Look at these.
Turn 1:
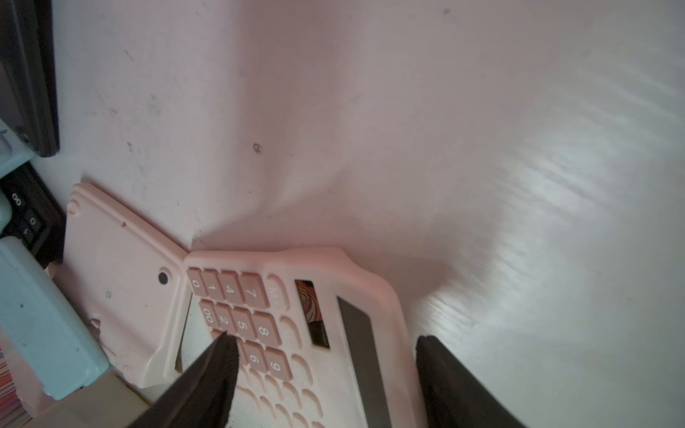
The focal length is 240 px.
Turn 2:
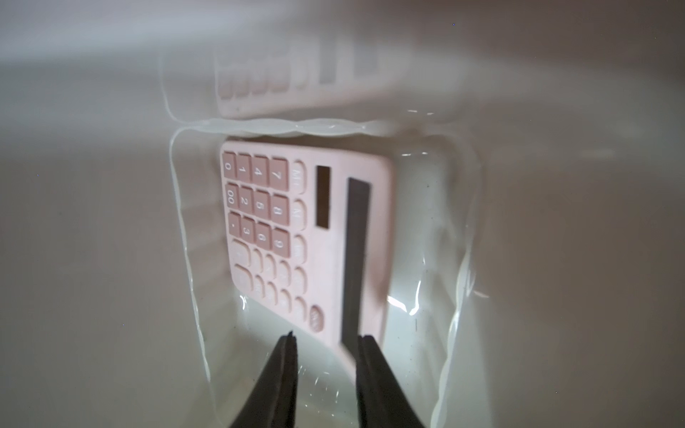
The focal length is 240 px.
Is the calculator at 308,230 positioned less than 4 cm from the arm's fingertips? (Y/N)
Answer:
N
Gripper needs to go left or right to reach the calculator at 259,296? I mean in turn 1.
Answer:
left
